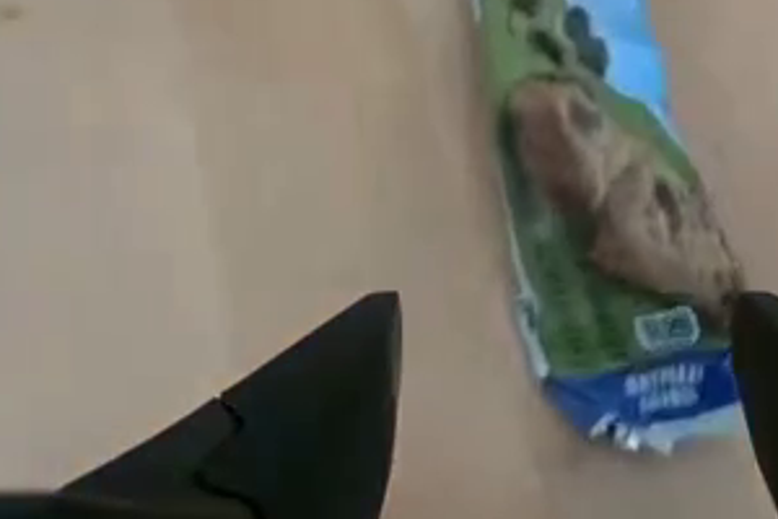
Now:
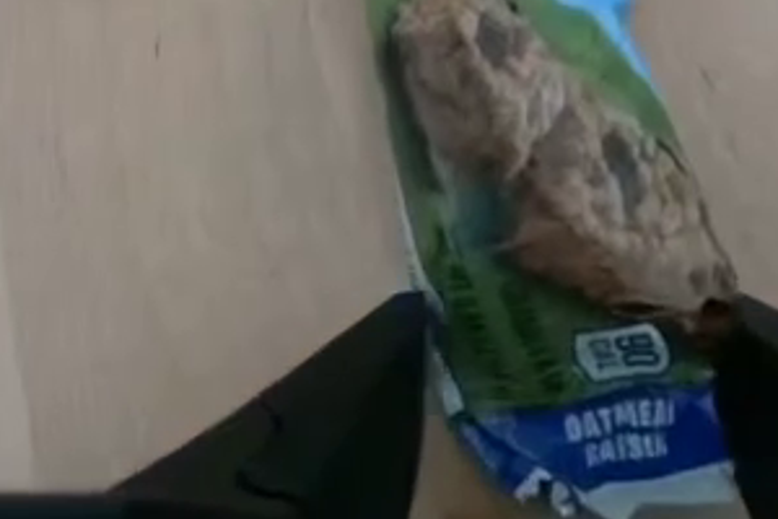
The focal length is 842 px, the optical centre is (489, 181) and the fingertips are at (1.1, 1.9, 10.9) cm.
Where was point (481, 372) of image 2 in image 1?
[564, 345]
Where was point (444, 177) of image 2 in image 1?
[543, 208]
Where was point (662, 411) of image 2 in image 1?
[694, 370]
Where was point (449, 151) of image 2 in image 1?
[548, 191]
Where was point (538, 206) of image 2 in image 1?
[610, 229]
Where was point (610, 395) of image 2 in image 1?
[658, 360]
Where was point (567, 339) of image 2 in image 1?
[628, 320]
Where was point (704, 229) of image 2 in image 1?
[722, 246]
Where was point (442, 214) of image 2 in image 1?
[540, 233]
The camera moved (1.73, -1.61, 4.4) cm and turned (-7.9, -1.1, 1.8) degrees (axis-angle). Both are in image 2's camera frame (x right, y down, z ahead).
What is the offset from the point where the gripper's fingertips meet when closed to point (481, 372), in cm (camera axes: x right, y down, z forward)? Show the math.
In image 1: (564, 345)
Lens distortion: small
Corrected for the turn = (564, 345) rotated by (7.9, 1.1, -1.8) degrees = (582, 224)
Shift in y = 224 - 372 = -148 px
Pixels from centre = 224 - 181 = 43 px
Depth = (focal length · move down - pixels from centre · move ahead) / shift = (842 · (-1.61) - 43 · 4.4) / (-148) = (-1355.62 - 189.2) / (-148) = -1544.82 / (-148) = 10.4 cm
Right of the camera = (x - centre x) · depth / focal length = (481 - 489) · 10.4 / 842 = -0.1 cm
Down from the camera = (y - centre y) · depth / focal length = (372 - 181) · 10.4 / 842 = 2.4 cm
From the fingertips = (right, down, depth) - fingertips = (-0.1, 2.4, 10.4) - (1.1, 1.9, 10.9) = (-1.2, 0.5, -0.5) cm
Between the fingers? yes
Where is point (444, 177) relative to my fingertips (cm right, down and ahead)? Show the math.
In image 1: (543, 208)
Lens distortion: small
Corrected for the turn = (543, 208) rotated by (7.9, 1.1, -1.8) degrees = (559, 90)
Shift in x = 559 - 444 = 115 px
Pixels from centre = 559 - 489 = 70 px
Depth = (focal length · move right - pixels from centre · move ahead) / shift = (842 · 1.73 - 70 · 4.4) / 115 = (1456.66 - 308) / 115 = 1148.66 / 115 = 10.0 cm
Right of the camera = (x - centre x) · depth / focal length = (444 - 489) · 10.0 / 842 = -0.5 cm
Down from the camera = (y - centre y) · depth / focal length = (177 - 181) · 10.0 / 842 = 0.0 cm
From the fingertips = (right, down, depth) - fingertips = (-0.5, 0.0, 10.0) - (1.1, 1.9, 10.9) = (-1.6, -1.9, -0.9) cm
Between the fingers? no
